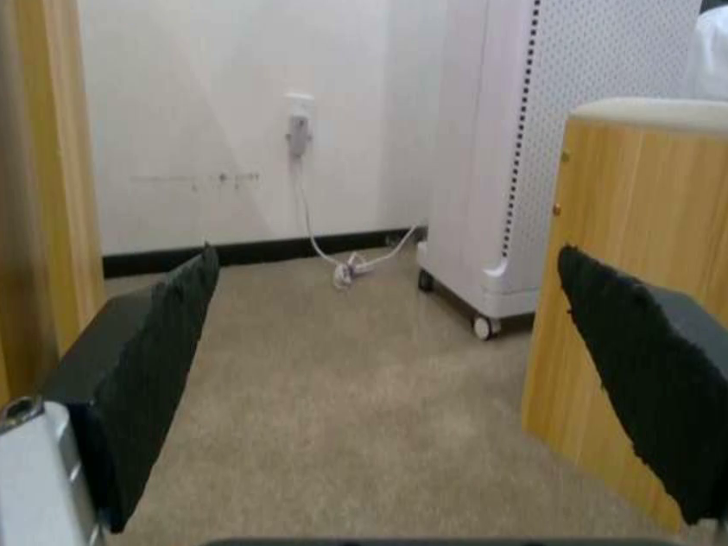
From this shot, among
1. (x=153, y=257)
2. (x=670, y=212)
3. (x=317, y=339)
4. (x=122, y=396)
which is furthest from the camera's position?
(x=153, y=257)

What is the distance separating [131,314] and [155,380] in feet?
0.037

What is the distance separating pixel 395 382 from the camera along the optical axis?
80.8 cm

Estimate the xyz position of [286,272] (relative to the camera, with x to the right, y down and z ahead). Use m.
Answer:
(-0.223, -0.001, 1.202)

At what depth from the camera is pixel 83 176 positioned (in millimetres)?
610

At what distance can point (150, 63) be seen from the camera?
3.340 ft

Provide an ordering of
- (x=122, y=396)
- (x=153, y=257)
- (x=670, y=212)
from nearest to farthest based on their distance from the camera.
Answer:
(x=122, y=396)
(x=670, y=212)
(x=153, y=257)

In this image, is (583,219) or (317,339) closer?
(583,219)

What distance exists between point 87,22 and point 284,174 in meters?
0.543

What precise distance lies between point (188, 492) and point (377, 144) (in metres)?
0.993

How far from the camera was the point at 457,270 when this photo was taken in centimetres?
101.6

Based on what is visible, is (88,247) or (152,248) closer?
(88,247)

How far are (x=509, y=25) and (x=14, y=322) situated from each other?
0.933 m

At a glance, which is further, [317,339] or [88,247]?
[317,339]

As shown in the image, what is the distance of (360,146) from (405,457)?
84.8 cm

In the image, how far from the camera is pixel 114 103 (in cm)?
100.7

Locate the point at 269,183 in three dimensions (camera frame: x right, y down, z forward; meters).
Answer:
(-0.276, -0.196, 1.215)

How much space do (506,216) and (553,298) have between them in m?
0.253

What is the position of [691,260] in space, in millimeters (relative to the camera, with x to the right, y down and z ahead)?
(401, -12, 514)

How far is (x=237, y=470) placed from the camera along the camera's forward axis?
0.594 meters

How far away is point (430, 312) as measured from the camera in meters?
1.068

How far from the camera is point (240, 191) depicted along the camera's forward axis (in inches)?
46.59

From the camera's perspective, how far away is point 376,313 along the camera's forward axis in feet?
3.399
